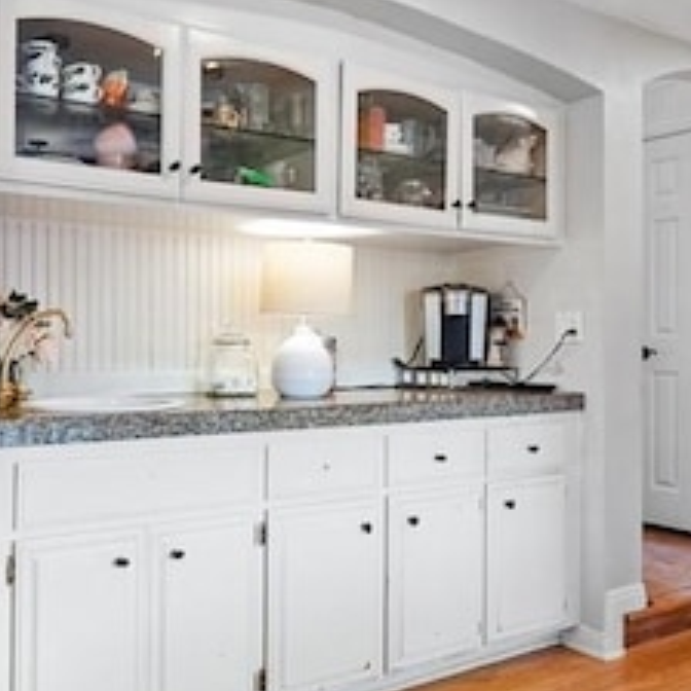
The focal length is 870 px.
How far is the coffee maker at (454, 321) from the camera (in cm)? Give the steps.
Edge pixels: (454, 283), (454, 369)
Physical size ≈ 32.8 cm
Size in the image = 369 - 283 = 86 px
Distance = focal length * physical size / size in the image = 870 * 32.8 / 86 = 331.8 cm
